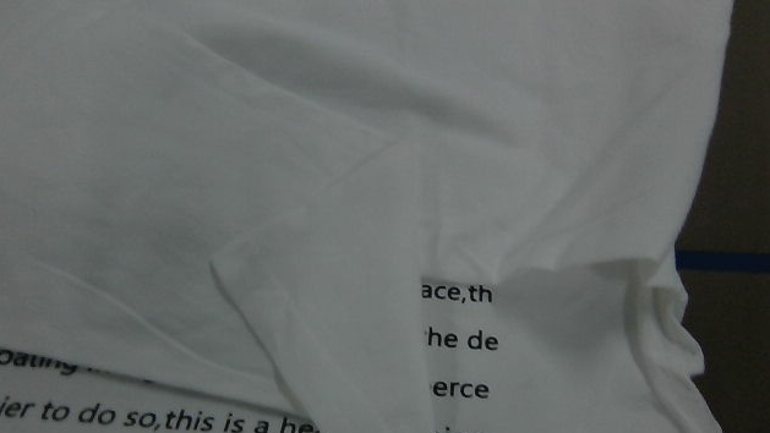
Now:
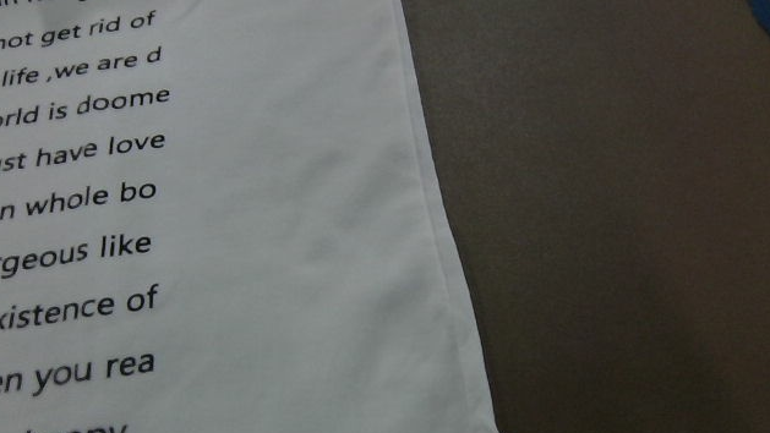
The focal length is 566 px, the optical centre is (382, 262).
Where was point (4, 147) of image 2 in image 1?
out of view
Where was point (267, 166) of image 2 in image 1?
out of view
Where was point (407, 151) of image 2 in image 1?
out of view
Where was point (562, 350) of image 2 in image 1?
out of view
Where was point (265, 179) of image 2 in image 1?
out of view
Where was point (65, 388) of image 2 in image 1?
out of view
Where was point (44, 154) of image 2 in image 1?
out of view
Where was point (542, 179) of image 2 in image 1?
out of view
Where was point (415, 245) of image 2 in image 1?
out of view
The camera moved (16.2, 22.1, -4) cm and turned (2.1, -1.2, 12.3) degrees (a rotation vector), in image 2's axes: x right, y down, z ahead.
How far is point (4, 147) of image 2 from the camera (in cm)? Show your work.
Same point in image 1: out of view, so can't triangulate
Depth by eye ~ 22.8 cm
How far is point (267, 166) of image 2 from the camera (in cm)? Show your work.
Same point in image 1: out of view, so can't triangulate
Depth by eye ~ 21.4 cm
